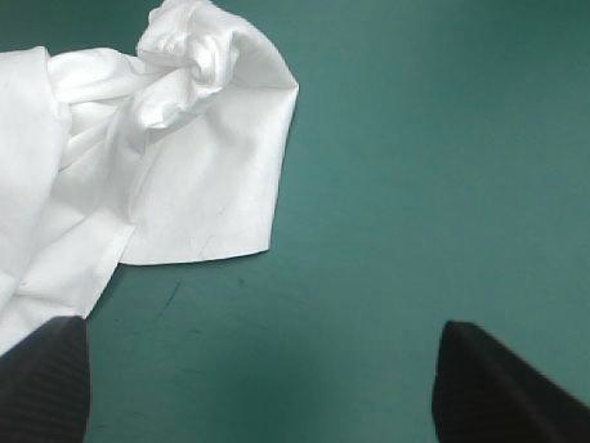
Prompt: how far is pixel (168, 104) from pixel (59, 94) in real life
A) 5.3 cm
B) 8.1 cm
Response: B)

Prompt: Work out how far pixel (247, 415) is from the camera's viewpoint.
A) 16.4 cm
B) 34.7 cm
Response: B)

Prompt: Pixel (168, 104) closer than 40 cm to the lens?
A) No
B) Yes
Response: B)

